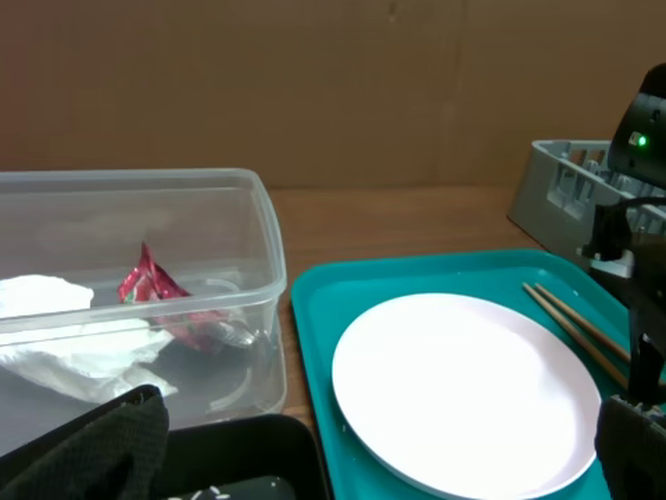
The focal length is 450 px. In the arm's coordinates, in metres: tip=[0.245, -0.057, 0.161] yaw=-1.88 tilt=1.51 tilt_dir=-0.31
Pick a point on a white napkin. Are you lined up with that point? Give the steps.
White napkin: at (79, 360)
Where the gripper would land if lowered vertically: below the image
Gap right in the image ≈ -0.168 m
Gap up in the image ≈ 0.133 m
Image right, in the arm's axes = (cos(yaw), sin(yaw)) = (cos(-1.88), sin(-1.88)) = (-0.304, -0.953)
Image up, in the arm's axes = (-sin(yaw), cos(yaw)) = (0.953, -0.304)
Move = gap right × image right + gap up × image up = -0.168 × (-0.304, -0.953) + 0.133 × (0.953, -0.304) = (0.178, 0.120) m
Goal = tip + move = (0.245, -0.057) + (0.178, 0.120) = (0.423, 0.063) m
Distance to move = √(0.178² + 0.120²) = 0.215 m
Lined up (within 0.02 m)? 0.215 ≥ 0.02, so no
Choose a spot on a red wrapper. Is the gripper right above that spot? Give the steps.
Red wrapper: at (150, 285)
Where the gripper would land if lowered vertically: below the image
Gap right in the image ≈ -0.168 m
Gap up in the image ≈ 0.223 m
Image right, in the arm's axes = (cos(yaw), sin(yaw)) = (cos(-1.88), sin(-1.88)) = (-0.304, -0.953)
Image up, in the arm's axes = (-sin(yaw), cos(yaw)) = (0.953, -0.304)
Move = gap right × image right + gap up × image up = -0.168 × (-0.304, -0.953) + 0.223 × (0.953, -0.304) = (0.264, 0.092) m
Goal = tip + move = (0.245, -0.057) + (0.264, 0.092) = (0.509, 0.035) m
Distance to move = √(0.264² + 0.092²) = 0.280 m
Lined up (within 0.02 m)? 0.280 ≥ 0.02, so no
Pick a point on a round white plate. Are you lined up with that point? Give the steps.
Round white plate: at (468, 393)
Where the gripper would land if lowered vertically: below the image
Gap right in the image ≈ 0.079 m
Gap up in the image ≈ 0.164 m
Image right, in the arm's axes = (cos(yaw), sin(yaw)) = (cos(-1.88), sin(-1.88)) = (-0.304, -0.953)
Image up, in the arm's axes = (-sin(yaw), cos(yaw)) = (0.953, -0.304)
Move = gap right × image right + gap up × image up = 0.079 × (-0.304, -0.953) + 0.164 × (0.953, -0.304) = (0.132, -0.125) m
Goal = tip + move = (0.245, -0.057) + (0.132, -0.125) = (0.377, -0.182) m
Distance to move = √(0.132² + (-0.125)²) = 0.182 m
Lined up (within 0.02 m)? 0.182 ≥ 0.02, so no
